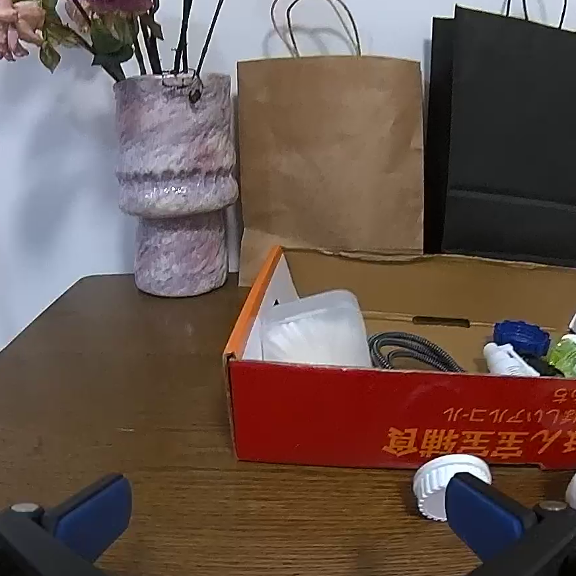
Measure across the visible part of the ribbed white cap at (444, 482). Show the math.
Real span ≈ 3.9 cm
Endpoints: (417, 507), (476, 456)
Span in the image = sqrt((476 - 417)^2 + (507 - 456)^2) = 78 px
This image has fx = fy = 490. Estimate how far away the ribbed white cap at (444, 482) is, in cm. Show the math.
Depth = focal length * real span / span in the image = 490 * 3.9 / 78 = 24.5 cm
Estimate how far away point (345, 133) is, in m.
0.485
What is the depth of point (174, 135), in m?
0.434
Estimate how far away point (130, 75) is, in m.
0.457
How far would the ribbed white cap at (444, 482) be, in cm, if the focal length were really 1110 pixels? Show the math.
Depth = focal length * real span / span in the image = 1110 * 3.9 / 78 = 55.5 cm
